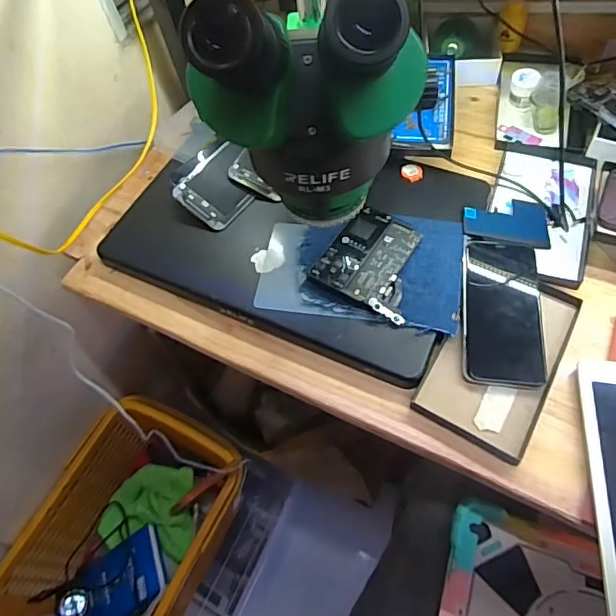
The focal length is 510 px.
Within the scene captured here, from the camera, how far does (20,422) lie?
0.717 m

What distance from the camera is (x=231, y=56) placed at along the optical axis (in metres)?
0.204

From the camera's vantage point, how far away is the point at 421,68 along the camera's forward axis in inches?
10.08

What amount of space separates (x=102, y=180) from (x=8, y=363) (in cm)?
25.5

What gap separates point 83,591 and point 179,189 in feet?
2.240

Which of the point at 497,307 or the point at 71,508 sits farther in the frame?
the point at 71,508

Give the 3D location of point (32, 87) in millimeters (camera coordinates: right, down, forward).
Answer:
(-298, -241, 537)

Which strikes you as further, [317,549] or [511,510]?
[317,549]

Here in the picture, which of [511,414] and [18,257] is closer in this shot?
[511,414]

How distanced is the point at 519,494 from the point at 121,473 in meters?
0.698

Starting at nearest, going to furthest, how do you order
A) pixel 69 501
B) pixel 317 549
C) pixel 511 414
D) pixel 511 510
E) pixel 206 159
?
1. pixel 511 414
2. pixel 511 510
3. pixel 206 159
4. pixel 69 501
5. pixel 317 549

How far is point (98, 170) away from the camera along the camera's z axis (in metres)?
0.648

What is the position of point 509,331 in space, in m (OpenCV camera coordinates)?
(0.187, 0.019, 0.475)

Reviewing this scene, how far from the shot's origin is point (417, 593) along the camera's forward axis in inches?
20.06

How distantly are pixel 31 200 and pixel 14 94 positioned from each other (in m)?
0.126

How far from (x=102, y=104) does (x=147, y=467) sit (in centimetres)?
60.4

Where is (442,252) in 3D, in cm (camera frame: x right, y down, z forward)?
(13.8, -6.0, 51.5)

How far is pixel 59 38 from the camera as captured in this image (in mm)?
537

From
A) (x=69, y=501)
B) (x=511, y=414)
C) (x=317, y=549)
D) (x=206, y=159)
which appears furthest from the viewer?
(x=317, y=549)

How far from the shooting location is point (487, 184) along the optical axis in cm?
55.4

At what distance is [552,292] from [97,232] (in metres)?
0.508

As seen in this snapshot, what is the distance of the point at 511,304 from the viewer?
48.6 centimetres

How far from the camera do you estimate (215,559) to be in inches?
36.44
